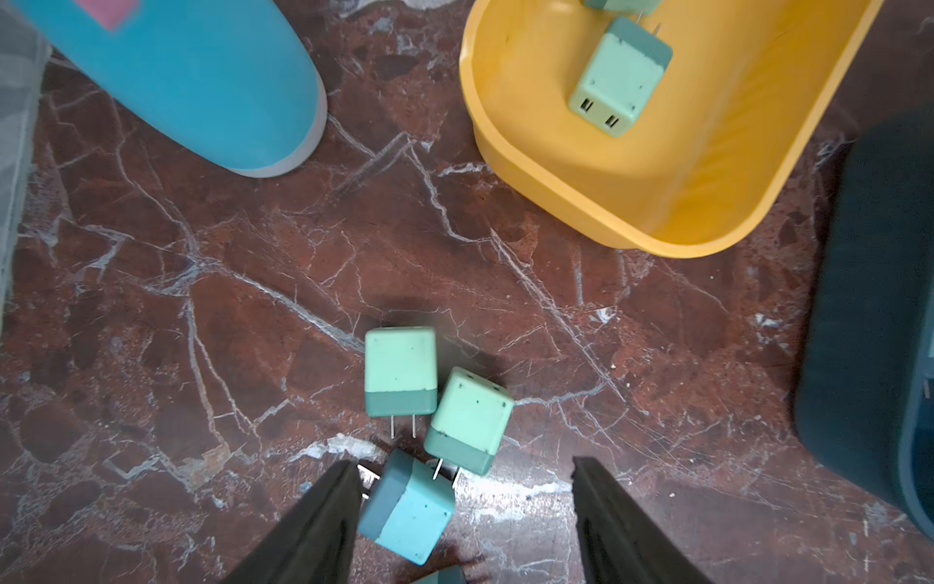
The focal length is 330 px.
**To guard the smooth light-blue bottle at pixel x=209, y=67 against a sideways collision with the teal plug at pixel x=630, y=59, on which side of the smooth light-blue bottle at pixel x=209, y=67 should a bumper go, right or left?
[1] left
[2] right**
2

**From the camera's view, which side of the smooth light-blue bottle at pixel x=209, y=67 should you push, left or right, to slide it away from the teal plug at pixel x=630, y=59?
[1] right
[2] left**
1

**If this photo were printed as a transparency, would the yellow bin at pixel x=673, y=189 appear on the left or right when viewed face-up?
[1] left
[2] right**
2

